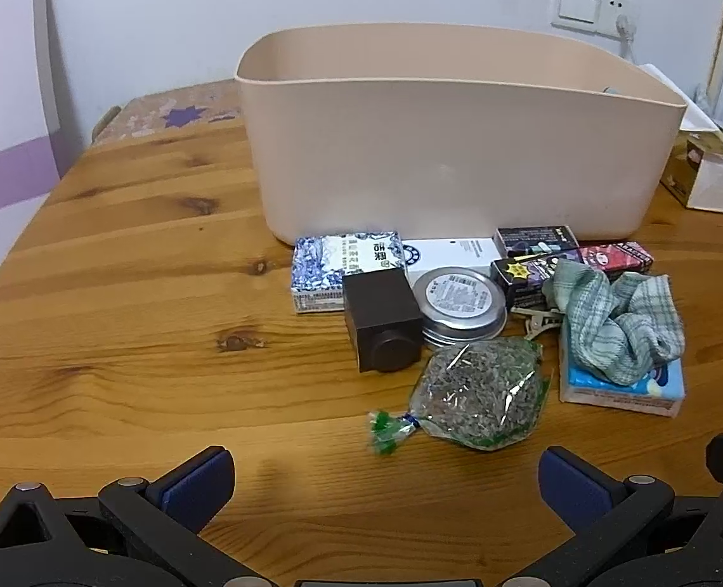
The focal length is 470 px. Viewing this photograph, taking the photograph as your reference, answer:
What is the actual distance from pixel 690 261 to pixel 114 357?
0.409 metres

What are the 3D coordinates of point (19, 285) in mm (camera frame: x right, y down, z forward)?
(-275, -14, 309)

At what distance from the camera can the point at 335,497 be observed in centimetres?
18.6

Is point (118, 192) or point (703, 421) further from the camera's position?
point (118, 192)

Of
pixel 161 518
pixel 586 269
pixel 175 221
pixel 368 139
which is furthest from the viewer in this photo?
pixel 175 221

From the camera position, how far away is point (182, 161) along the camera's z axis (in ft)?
1.441

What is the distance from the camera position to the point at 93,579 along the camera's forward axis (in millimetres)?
54

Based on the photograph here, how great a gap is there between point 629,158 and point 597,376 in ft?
0.490

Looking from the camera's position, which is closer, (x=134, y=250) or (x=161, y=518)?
(x=161, y=518)

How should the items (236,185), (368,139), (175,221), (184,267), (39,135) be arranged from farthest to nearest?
1. (39,135)
2. (236,185)
3. (175,221)
4. (184,267)
5. (368,139)

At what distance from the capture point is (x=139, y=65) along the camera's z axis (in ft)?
2.056

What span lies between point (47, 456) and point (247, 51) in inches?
11.23

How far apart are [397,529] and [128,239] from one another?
0.293 m

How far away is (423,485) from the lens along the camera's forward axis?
0.620ft

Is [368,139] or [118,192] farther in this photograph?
[118,192]

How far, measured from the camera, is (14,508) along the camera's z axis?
2.70 inches

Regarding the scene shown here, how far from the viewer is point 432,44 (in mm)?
387

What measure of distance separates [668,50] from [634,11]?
116 millimetres

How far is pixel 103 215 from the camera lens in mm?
373

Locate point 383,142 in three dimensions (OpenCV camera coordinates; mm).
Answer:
(11, -81, 246)

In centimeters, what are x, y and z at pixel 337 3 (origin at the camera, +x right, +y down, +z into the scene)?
(-4.2, -43.7, 61.6)

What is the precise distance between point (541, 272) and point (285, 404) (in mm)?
157

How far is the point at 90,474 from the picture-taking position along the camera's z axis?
193mm
